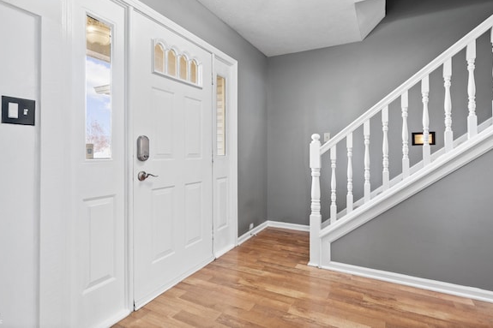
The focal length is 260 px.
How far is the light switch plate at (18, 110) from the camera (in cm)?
121.5
